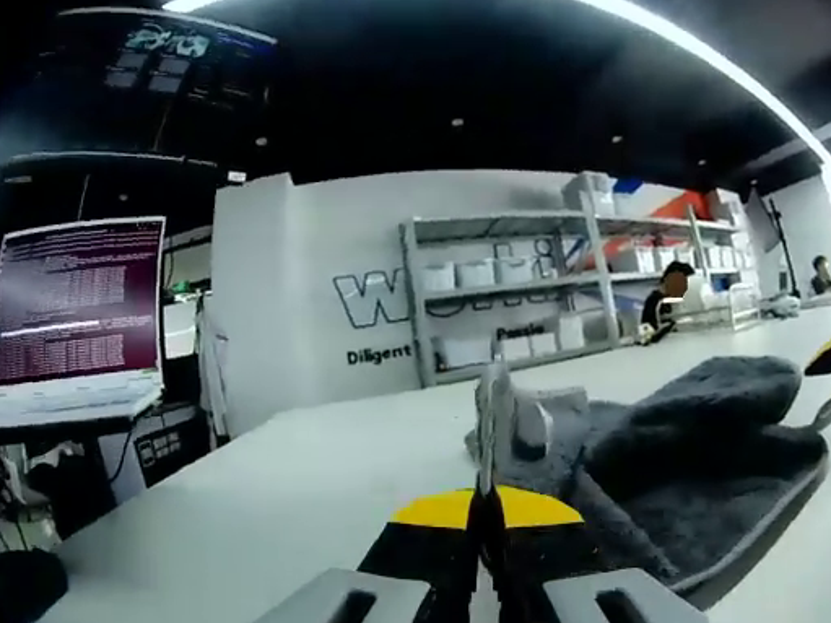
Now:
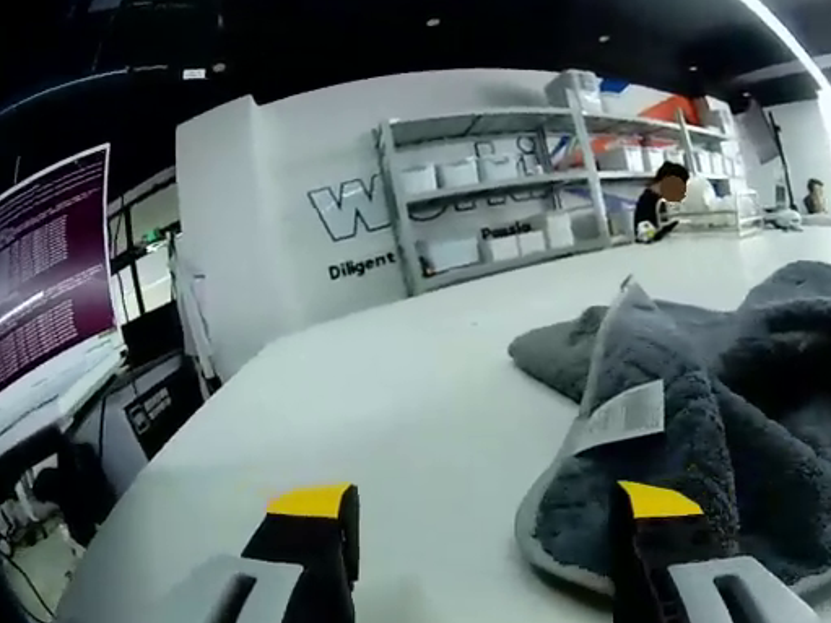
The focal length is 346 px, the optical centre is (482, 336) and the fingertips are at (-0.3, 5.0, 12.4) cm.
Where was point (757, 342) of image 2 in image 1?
[618, 435]
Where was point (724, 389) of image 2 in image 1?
[582, 474]
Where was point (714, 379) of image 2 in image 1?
[578, 466]
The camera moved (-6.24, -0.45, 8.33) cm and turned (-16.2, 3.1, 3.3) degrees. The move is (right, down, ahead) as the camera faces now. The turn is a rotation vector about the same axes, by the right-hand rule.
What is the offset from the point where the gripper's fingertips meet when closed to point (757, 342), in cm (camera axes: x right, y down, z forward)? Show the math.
In image 1: (618, 435)
Lens distortion: too large to triangulate
Depth by eye ≈ 13.7 cm
Right of the camera ≈ 14.2 cm
Down from the camera ≈ 0.3 cm
Offset = (right, down, depth) − fingertips = (14.2, 0.3, 13.7) − (-0.3, 5.0, 12.4) = (14.5, -4.7, 1.3) cm
Between the fingers? no
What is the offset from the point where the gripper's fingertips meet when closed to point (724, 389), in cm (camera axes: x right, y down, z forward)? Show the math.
In image 1: (582, 474)
Lens distortion: too large to triangulate
Depth by eye ≈ 13.3 cm
Right of the camera ≈ 11.5 cm
Down from the camera ≈ 2.5 cm
Offset = (right, down, depth) − fingertips = (11.5, 2.5, 13.3) − (-0.3, 5.0, 12.4) = (11.8, -2.5, 0.9) cm
Between the fingers? no
